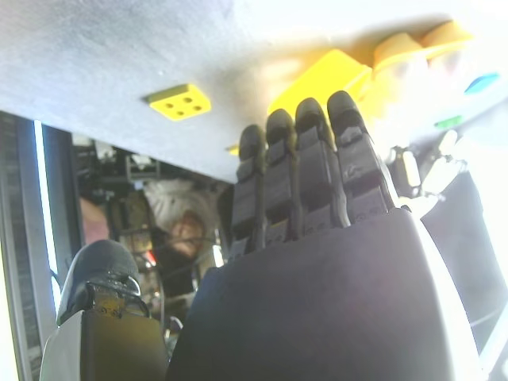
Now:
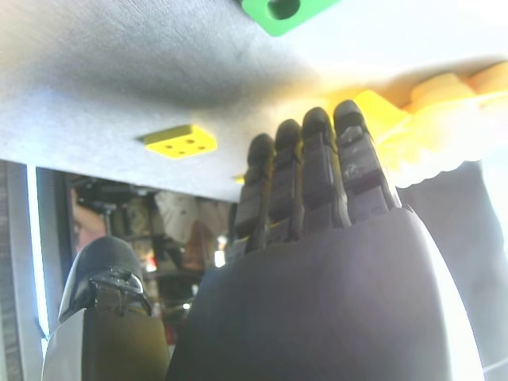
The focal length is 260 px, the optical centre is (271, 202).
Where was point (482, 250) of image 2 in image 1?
[463, 218]
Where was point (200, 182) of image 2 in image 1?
[197, 153]
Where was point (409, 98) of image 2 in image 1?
[372, 57]
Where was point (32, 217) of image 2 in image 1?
[43, 191]
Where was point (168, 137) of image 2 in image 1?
[169, 95]
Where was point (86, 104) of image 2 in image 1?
[104, 60]
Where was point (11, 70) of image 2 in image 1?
[51, 25]
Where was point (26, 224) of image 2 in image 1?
[37, 196]
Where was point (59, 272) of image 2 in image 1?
[69, 242]
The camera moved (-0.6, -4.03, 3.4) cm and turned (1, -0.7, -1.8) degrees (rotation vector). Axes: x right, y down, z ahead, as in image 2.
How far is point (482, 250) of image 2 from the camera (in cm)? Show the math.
In image 1: (463, 218)
Lens distortion: small
Corrected for the turn = (463, 218) rotated by (-1, 0.7, 1.8) degrees = (468, 229)
Parallax in y = 229 - 250 = -21 px
Pixels from centre = 229 - 202 = 27 px
Depth = (focal length · move down - pixels from centre · move ahead) / parallax = (260 · (-4.03) - 27 · 3.4) / (-21) = (-1047.8 - 91.8) / (-21) = -1139.6 / (-21) = 54.3 cm
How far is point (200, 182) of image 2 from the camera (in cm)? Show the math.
In image 1: (197, 153)
Lens distortion: small
Corrected for the turn = (197, 153) rotated by (-1, 0.7, 1.8) degrees = (202, 156)
Parallax in y = 156 - 182 = -26 px
Pixels from centre = 156 - 202 = -46 px
Depth = (focal length · move down - pixels from centre · move ahead) / parallax = (260 · (-4.03) - (-46) · 3.4) / (-26) = (-1047.8 - (-156.4)) / (-26) = -891.4 / (-26) = 34.3 cm
